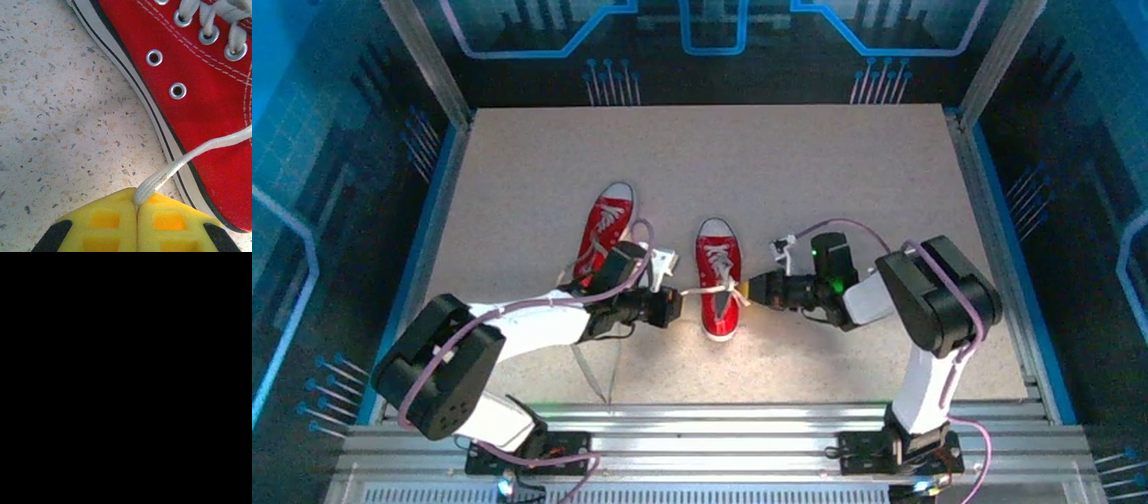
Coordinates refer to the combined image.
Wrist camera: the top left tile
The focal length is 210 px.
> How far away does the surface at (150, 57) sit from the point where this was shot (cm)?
10.6 centimeters
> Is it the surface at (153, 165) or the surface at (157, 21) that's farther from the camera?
the surface at (153, 165)
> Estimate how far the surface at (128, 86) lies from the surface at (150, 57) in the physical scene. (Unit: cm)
3.3 centimeters
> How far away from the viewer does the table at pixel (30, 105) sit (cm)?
11.1 centimeters
